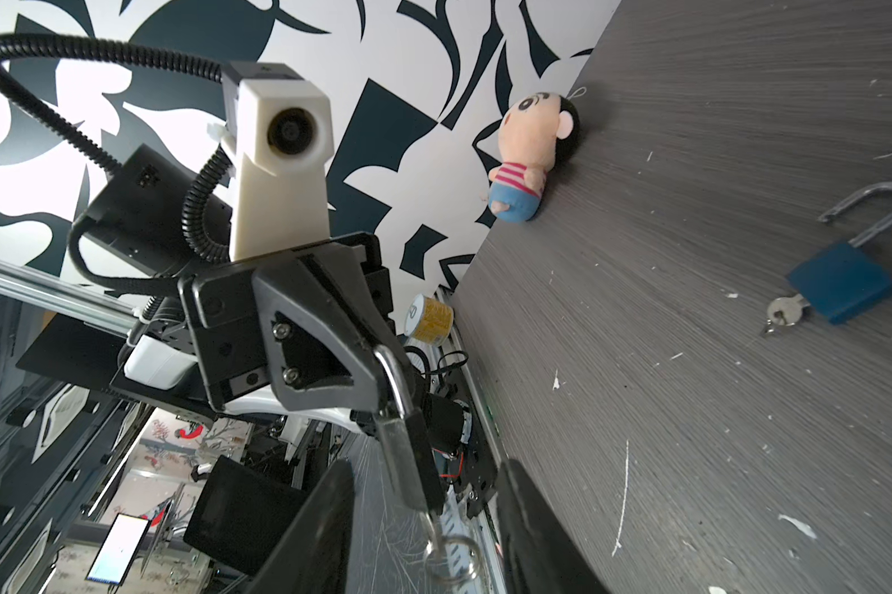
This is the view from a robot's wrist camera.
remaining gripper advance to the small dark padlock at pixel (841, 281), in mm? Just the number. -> 124
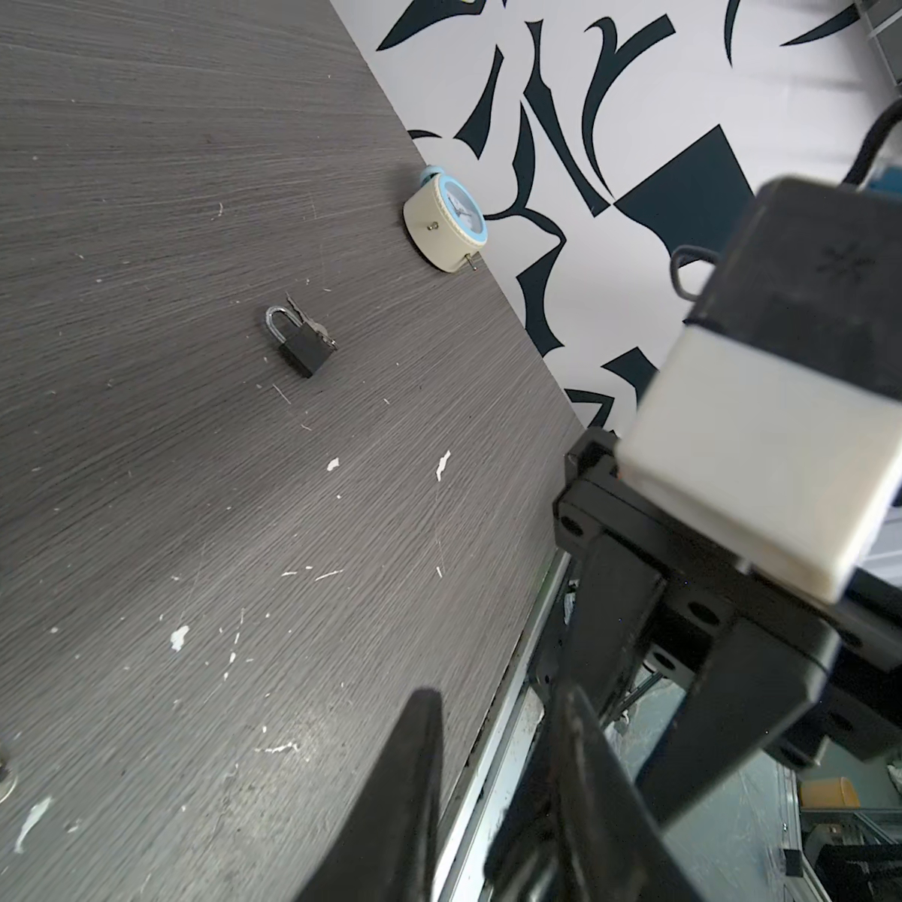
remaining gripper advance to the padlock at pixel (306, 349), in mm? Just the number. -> 292
